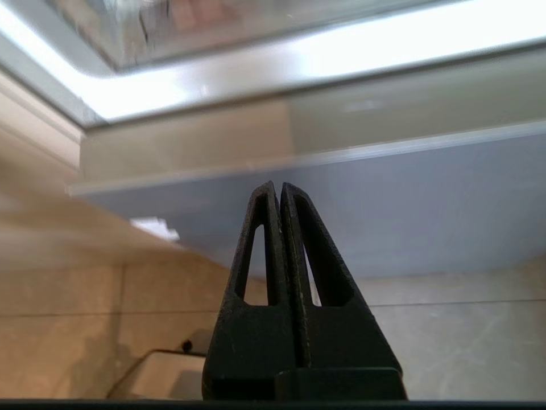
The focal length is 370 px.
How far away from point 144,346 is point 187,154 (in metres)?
1.058

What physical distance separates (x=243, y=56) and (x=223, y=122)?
2.41 inches

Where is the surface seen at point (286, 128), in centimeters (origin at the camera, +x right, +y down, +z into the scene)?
(1.0, -6.2, 29.9)

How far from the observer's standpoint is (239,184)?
318 millimetres

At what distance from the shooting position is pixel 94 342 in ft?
4.007

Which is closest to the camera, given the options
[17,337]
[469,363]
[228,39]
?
[228,39]

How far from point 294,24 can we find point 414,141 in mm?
119

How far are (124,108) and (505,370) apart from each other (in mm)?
981

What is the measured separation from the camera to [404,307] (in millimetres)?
960

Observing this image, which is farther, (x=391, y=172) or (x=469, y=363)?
(x=469, y=363)

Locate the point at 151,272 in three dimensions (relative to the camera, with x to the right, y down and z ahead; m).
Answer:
(-0.419, 0.229, 1.230)

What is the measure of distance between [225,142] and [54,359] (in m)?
1.332

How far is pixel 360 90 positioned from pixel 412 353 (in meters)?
0.822

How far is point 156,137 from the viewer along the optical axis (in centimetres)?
32.1

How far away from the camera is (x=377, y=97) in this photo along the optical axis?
0.292 metres

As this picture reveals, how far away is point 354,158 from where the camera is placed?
28.8 cm

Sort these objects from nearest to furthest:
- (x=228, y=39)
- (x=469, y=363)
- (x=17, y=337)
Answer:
(x=228, y=39) → (x=469, y=363) → (x=17, y=337)

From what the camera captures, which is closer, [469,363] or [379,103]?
[379,103]

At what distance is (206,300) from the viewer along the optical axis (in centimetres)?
115.8

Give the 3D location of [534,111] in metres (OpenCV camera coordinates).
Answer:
(0.179, -0.064, 0.264)

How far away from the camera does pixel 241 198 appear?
1.129 ft

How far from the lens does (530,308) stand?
2.950 ft
